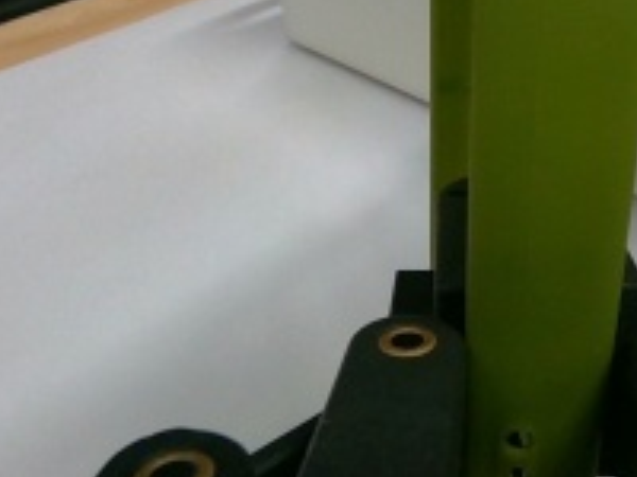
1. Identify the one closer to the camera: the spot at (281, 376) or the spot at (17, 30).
The spot at (281, 376).
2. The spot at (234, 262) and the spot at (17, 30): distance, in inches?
Around 11.7 inches.
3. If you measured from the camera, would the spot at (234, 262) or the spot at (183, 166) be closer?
The spot at (234, 262).
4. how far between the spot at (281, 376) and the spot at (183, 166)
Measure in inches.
Around 5.1 inches.
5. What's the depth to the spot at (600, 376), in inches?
Around 2.9 inches.
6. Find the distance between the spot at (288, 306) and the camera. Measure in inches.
Around 10.3 inches.
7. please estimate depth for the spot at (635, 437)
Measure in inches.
Around 2.9 inches.
